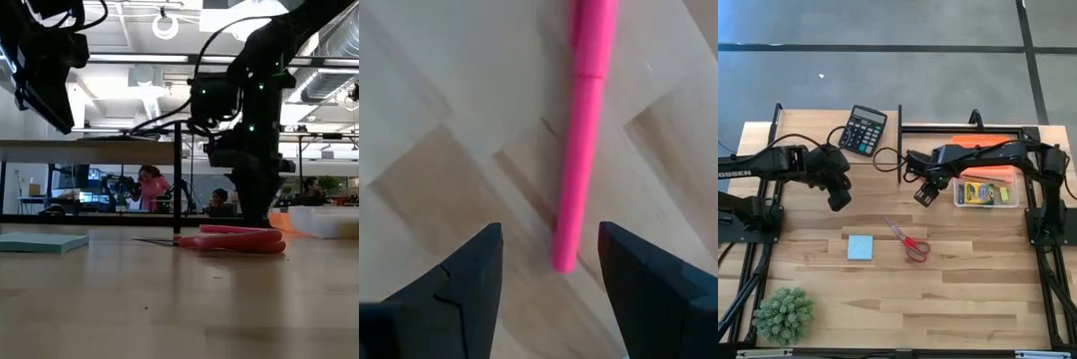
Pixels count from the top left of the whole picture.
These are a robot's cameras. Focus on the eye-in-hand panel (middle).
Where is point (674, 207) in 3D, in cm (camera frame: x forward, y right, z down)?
(13.5, 5.6, 1.1)

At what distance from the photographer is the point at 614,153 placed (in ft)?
0.418

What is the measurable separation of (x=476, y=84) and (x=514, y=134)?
0.074ft

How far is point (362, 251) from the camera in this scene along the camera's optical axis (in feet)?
0.404

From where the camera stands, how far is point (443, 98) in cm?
11.5

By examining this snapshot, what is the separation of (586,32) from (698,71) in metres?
0.047

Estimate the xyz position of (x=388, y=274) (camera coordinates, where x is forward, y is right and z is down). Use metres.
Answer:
(0.126, -0.060, 0.038)

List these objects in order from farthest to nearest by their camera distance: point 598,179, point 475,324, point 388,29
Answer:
point 598,179 > point 388,29 > point 475,324

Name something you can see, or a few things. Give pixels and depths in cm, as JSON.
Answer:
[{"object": "pink-red marker", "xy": [583, 130], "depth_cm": 11.9}]

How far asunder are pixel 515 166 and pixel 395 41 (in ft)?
0.199

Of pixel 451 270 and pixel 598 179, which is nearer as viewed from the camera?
pixel 451 270

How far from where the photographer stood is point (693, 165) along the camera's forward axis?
0.434 ft

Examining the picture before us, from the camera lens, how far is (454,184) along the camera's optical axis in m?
0.122

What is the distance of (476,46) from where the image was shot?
113 mm

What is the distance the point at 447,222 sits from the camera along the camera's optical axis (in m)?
0.125

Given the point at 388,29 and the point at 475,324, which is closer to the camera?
the point at 475,324

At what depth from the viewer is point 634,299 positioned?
0.264 ft

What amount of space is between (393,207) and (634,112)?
3.89 inches
